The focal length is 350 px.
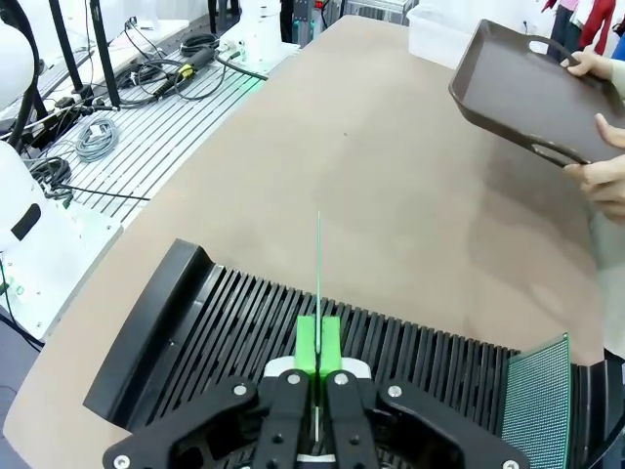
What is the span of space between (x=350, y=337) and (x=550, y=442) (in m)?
0.194

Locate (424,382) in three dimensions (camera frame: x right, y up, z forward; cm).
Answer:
(9.7, -11.9, 27.4)

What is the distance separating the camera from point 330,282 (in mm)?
353

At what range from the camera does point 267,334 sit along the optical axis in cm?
29.7

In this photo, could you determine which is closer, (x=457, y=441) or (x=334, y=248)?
(x=457, y=441)

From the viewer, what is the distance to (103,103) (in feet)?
2.463

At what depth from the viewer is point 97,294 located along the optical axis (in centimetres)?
32.9

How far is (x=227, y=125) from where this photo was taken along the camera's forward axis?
51.0 cm

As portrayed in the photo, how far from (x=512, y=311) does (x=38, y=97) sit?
3.595 feet

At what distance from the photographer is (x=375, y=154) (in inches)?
18.79

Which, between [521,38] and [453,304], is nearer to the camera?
[453,304]

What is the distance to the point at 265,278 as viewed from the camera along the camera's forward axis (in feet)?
1.158

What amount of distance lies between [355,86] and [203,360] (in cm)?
53.4

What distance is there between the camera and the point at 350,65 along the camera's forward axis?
2.136ft

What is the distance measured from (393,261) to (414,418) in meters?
0.279

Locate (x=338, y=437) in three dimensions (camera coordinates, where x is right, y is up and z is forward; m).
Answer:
(0.008, -0.055, 0.089)

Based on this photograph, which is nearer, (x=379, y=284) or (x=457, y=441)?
(x=457, y=441)
